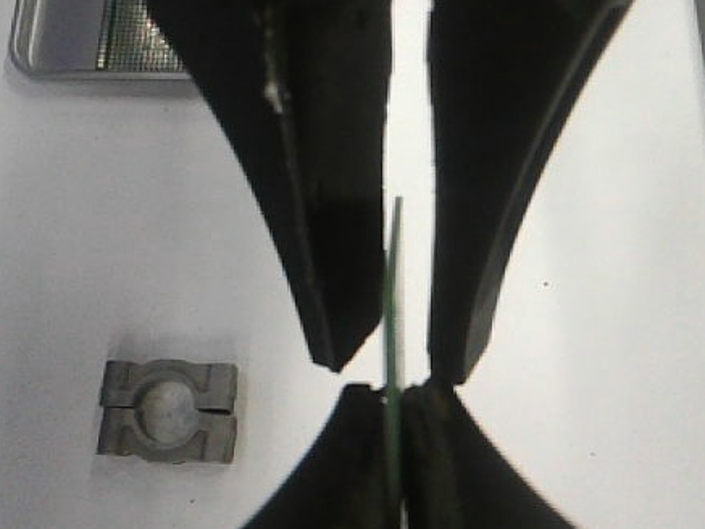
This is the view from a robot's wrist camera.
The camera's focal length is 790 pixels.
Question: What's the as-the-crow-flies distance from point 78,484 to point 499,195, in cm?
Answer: 26.7

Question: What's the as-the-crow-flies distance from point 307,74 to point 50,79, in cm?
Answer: 29.4

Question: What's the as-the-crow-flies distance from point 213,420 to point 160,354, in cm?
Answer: 4.1

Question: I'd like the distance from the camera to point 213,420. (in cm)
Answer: 31.6

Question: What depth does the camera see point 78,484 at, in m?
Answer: 0.324

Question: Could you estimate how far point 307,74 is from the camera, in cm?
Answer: 11.7

